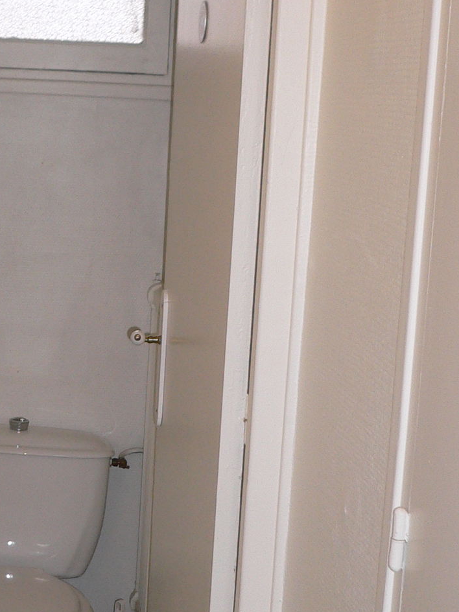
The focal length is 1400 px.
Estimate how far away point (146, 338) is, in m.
2.428
